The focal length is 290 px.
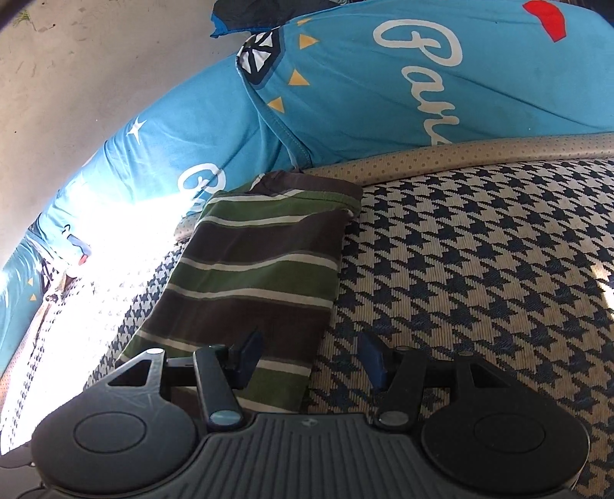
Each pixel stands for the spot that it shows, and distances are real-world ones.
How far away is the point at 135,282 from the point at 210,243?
0.556ft

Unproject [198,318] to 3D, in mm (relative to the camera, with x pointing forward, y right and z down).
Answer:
(217, -89, 42)

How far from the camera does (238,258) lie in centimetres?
24.3

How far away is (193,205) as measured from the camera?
354 millimetres

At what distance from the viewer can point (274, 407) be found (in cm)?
15.6

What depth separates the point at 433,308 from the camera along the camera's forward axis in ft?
0.540

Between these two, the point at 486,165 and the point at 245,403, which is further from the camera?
the point at 486,165

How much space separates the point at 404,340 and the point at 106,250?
0.545 m

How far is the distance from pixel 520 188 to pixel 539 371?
0.152 m

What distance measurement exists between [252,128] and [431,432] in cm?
31.4

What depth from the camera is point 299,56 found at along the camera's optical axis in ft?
0.760

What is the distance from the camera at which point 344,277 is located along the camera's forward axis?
20.8cm

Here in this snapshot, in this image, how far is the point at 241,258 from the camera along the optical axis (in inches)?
9.51

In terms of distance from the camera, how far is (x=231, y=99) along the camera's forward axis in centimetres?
27.0

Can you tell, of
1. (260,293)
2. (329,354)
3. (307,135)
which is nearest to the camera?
(329,354)

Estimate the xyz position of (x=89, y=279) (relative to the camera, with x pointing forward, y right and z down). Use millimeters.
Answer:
(430, -419, 24)

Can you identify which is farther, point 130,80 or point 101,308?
point 130,80

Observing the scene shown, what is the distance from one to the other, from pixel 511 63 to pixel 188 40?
1.282 metres

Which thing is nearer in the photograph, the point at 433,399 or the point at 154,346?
the point at 433,399

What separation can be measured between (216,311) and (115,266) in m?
0.312

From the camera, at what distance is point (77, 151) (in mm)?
657

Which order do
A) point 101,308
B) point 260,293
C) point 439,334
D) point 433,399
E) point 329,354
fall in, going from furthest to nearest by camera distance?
point 101,308, point 260,293, point 329,354, point 439,334, point 433,399

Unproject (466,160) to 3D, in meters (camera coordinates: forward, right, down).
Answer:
(0.224, 0.147, -0.099)
